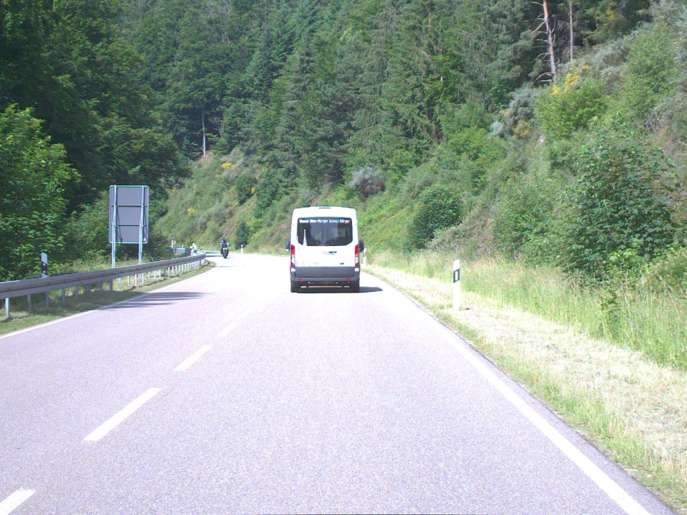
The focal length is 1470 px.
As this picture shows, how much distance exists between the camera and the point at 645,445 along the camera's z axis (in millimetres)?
10585

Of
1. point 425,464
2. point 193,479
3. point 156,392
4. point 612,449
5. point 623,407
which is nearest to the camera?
point 193,479

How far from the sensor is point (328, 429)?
11846 millimetres

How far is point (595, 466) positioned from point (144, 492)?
10.2 ft

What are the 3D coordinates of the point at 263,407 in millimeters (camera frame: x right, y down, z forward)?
(-722, 1347, 13309)

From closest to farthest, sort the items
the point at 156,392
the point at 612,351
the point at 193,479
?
the point at 193,479 → the point at 156,392 → the point at 612,351

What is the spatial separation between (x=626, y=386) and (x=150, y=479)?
6.61 meters

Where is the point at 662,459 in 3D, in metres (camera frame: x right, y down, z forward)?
(2.15, 1.35, 9.90)

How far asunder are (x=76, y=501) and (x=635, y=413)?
547cm

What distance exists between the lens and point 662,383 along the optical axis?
15.5 m

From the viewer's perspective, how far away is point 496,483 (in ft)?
30.5

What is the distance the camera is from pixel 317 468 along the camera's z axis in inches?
388

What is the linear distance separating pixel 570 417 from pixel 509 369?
4.42 metres

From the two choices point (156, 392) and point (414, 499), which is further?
point (156, 392)

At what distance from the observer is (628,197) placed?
30.7 meters

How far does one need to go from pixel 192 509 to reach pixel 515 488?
2051 millimetres

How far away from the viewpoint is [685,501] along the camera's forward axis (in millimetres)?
8734

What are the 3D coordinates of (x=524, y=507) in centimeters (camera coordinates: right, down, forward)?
(104, 144, 848)

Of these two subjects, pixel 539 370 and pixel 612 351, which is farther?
pixel 612 351

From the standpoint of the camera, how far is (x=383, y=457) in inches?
405

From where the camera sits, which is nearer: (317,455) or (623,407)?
(317,455)

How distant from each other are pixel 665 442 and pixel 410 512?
3168mm

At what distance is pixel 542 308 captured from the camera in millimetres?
29578
